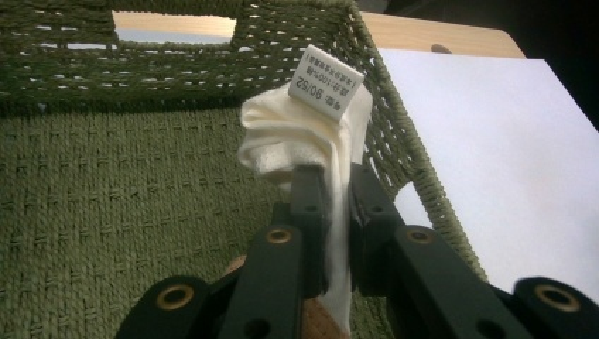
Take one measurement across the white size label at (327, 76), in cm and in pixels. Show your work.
Real size ≈ 1.8 cm
Edge pixels: (311, 106), (338, 59)
Size in the image = √((338 - 311)² + (106 - 59)²) = 54 px
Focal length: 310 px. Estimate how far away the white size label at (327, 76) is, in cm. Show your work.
Depth = focal length × real size / size in the image = 310 × 1.8 / 54 = 10.3 cm
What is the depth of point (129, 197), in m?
0.225
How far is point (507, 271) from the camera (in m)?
0.331
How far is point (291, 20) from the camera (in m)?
0.236
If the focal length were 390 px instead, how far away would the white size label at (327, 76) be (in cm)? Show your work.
Depth = focal length × real size / size in the image = 390 × 1.8 / 54 = 13.0 cm
